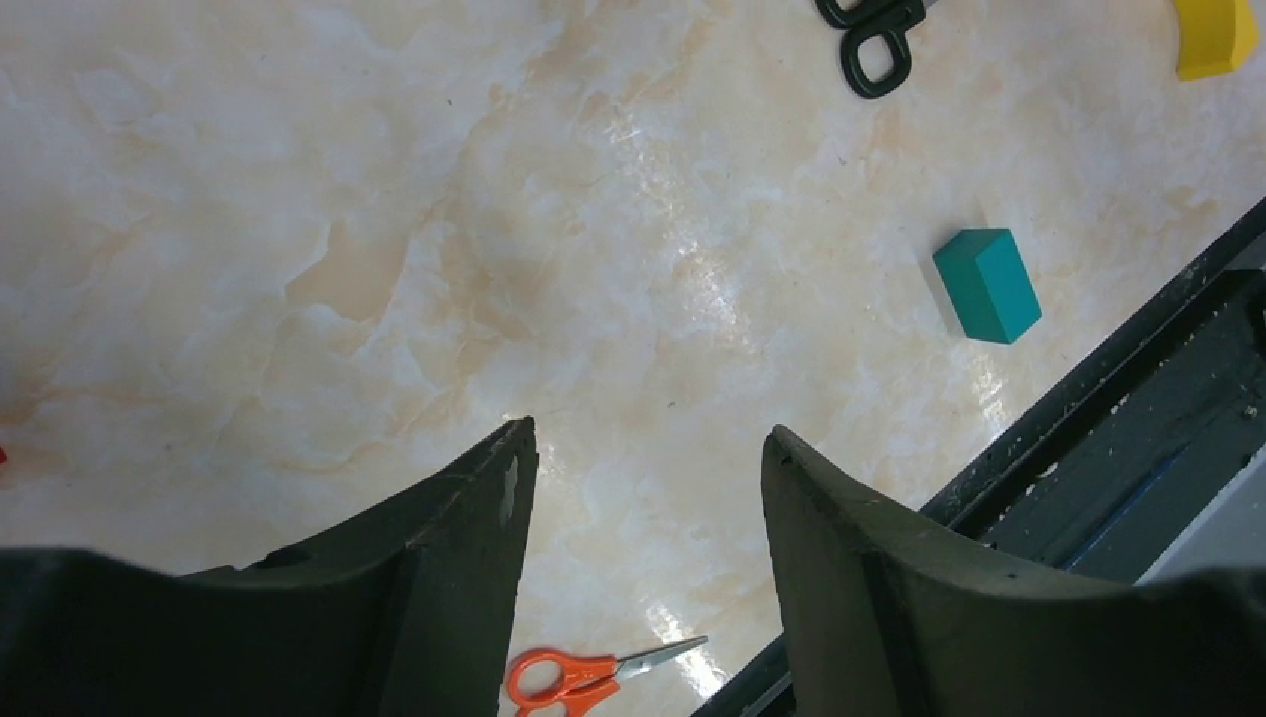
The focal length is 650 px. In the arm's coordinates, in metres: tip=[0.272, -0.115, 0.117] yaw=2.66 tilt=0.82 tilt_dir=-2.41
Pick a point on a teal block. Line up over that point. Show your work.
Teal block: at (983, 269)
Spot straight below the gripper: (547, 378)
Gap right in the picture ≈ 0.195 m
Gap up in the picture ≈ 0.043 m
Picture right, in the arm's axes = (cos(yaw), sin(yaw)) = (cos(2.66), sin(2.66)) = (-0.886, 0.463)
Picture up, in the arm's axes = (-sin(yaw), cos(yaw)) = (-0.463, -0.886)
Move = gap right * picture right + gap up * picture up = 0.195 * (-0.886, 0.463) + 0.043 * (-0.463, -0.886) = (-0.193, 0.052) m
New position = tip + move = (0.272, -0.115) + (-0.193, 0.052) = (0.079, -0.063) m
Distance to move = sqrt((-0.193)^2 + 0.052^2) = 0.200 m
Already lined up (within 0.02 m)? 0.200 >= 0.02, so no
